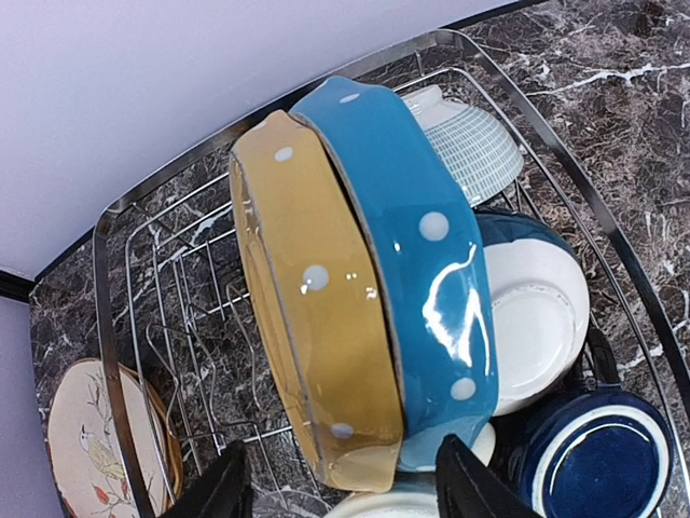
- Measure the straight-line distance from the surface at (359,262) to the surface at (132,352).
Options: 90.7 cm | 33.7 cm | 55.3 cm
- 33.7 cm
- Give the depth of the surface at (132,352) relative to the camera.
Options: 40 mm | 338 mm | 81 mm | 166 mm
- 338 mm
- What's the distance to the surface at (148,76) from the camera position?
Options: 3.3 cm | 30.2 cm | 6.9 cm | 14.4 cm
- 30.2 cm
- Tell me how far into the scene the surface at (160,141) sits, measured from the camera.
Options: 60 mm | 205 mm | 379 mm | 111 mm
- 379 mm
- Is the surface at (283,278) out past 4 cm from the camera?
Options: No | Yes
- Yes
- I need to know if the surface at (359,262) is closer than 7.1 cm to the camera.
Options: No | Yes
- No
